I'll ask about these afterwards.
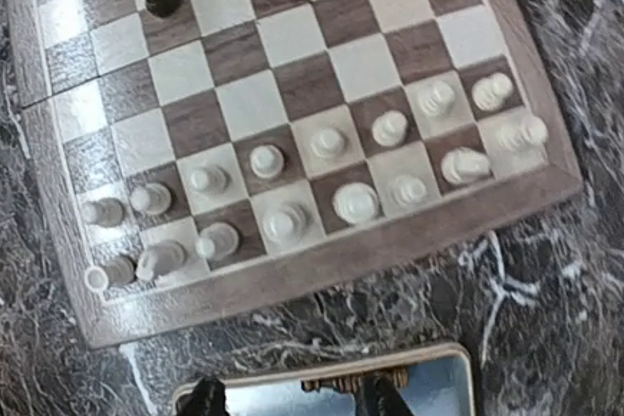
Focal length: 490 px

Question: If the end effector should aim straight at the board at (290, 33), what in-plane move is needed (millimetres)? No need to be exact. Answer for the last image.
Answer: 1 mm to the left, then 33 mm up

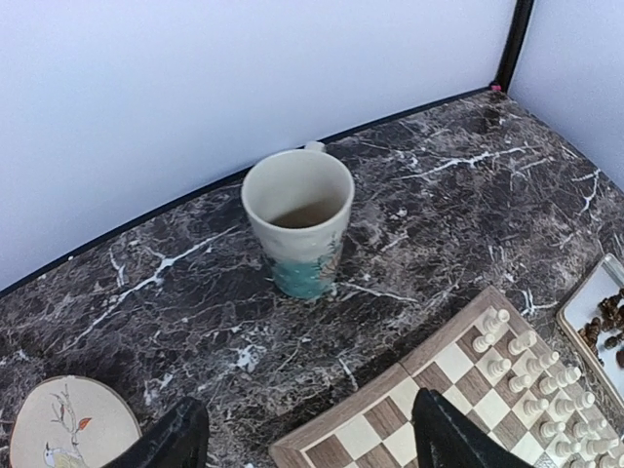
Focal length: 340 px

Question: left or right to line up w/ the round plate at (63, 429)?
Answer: Left

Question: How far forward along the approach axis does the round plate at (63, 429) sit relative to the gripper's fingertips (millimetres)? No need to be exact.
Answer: Around 87 mm

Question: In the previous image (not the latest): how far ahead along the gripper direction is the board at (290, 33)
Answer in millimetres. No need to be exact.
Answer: Around 191 mm

